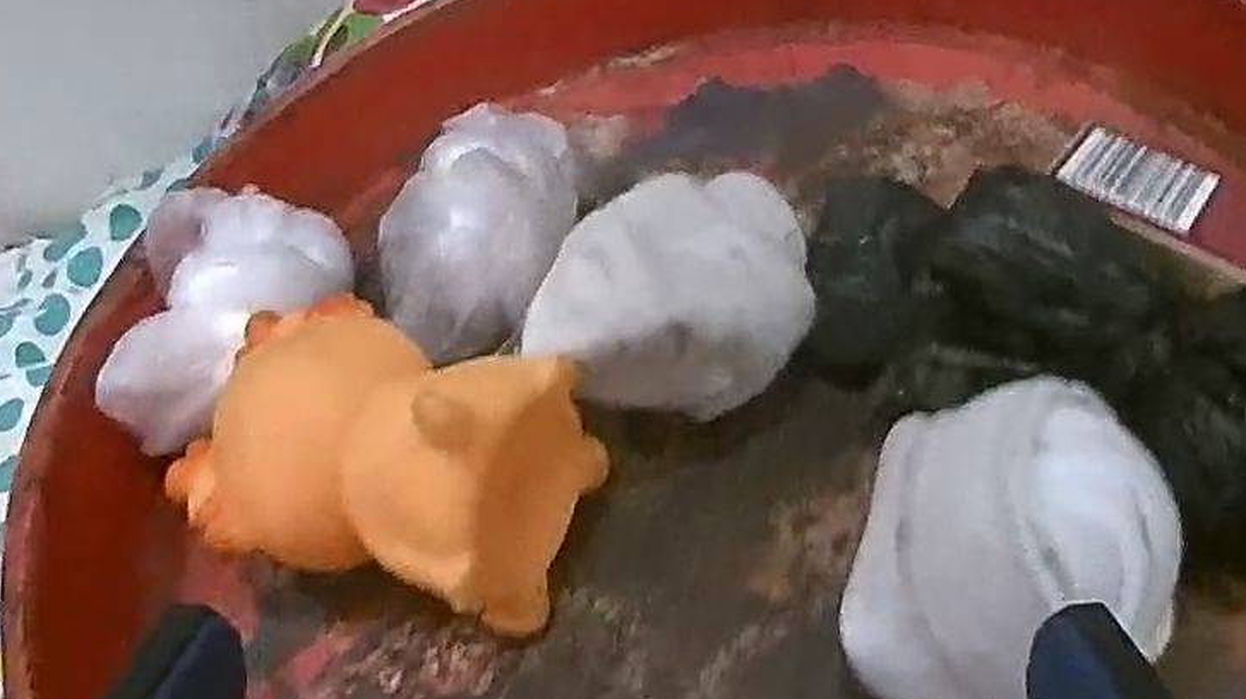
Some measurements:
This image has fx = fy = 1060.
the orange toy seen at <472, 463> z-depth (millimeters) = 167
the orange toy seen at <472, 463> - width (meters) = 0.043
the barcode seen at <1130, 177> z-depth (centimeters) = 20.4
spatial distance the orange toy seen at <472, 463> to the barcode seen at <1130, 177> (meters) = 0.146
